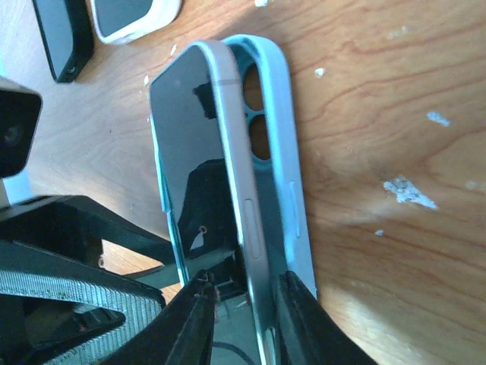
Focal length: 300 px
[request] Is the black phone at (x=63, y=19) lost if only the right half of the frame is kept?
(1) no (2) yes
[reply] 2
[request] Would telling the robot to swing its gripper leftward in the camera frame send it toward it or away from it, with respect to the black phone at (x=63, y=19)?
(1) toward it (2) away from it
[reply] 1
